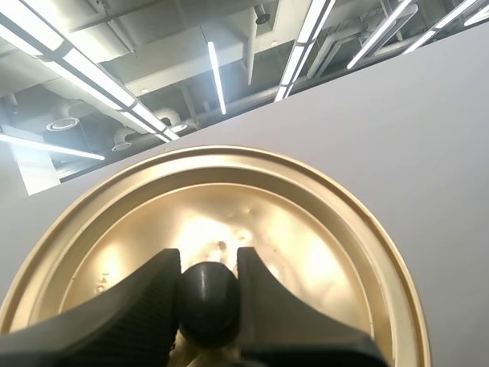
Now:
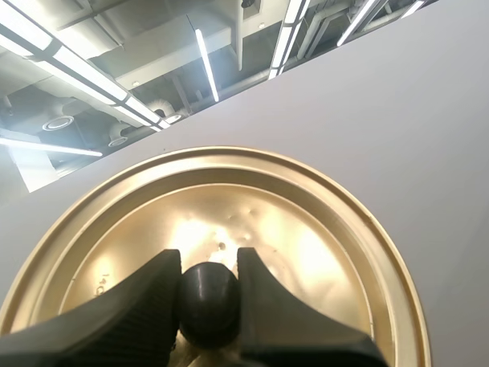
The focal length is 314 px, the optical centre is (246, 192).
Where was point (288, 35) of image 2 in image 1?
[300, 54]
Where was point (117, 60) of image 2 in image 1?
[128, 66]
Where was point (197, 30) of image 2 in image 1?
[210, 43]
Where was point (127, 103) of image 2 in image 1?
[134, 109]
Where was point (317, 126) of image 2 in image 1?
[334, 151]
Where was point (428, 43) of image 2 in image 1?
[460, 70]
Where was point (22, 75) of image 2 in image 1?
[31, 74]
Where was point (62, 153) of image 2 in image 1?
[64, 154]
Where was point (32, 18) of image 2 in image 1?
[45, 18]
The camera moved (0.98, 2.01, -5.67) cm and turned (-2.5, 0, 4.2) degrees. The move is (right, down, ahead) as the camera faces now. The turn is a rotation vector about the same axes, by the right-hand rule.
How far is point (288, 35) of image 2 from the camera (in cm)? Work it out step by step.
Match in image 1: (300, 54)
Lens distortion: small
With the camera's turn undone = (300, 54) rotated by (2.5, 0, -4.2) degrees = (290, 34)
Shift in x = 290 - 288 = 2 px, too small to triangulate
Depth ≈ 351.2 cm
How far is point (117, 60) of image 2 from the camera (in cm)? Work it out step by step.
Match in image 1: (128, 66)
Lens distortion: small
With the camera's turn undone = (128, 66) rotated by (2.5, 0, -4.2) degrees = (116, 59)
Shift in x = 116 - 117 = -1 px, too small to triangulate
Depth ≈ 323.2 cm
